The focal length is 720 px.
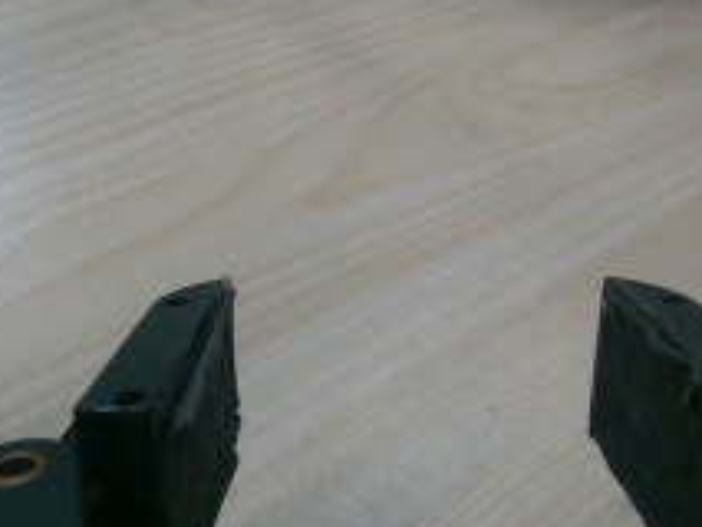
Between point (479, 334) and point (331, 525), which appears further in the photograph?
point (479, 334)

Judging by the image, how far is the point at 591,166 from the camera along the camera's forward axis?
0.21 meters

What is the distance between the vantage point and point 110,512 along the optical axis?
6.9 cm

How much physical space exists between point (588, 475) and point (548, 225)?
71mm

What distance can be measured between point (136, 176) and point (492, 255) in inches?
3.62

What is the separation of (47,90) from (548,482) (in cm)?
16.8

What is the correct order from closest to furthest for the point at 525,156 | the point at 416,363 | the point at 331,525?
the point at 331,525
the point at 416,363
the point at 525,156

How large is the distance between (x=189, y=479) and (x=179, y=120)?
142mm

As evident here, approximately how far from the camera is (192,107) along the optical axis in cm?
20.6

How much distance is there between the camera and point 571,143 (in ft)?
0.70

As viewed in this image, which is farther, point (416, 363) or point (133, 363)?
point (416, 363)

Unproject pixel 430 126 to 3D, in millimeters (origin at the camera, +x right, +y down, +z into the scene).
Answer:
(23, -40, 211)

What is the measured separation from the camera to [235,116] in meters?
0.20

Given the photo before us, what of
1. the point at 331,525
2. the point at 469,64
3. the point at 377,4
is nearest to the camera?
the point at 331,525

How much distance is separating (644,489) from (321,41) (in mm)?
186

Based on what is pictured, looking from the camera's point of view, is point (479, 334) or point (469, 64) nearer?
point (479, 334)

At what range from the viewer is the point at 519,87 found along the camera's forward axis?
230mm

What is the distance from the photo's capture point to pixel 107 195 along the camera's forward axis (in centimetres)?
17.7

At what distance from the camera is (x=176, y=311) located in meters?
0.09

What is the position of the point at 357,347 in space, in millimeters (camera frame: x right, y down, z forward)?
(1, 18, 154)

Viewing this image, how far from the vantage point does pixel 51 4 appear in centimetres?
23.5

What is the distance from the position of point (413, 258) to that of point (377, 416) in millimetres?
45

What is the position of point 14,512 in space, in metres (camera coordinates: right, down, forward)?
(-0.029, 0.021, 0.060)
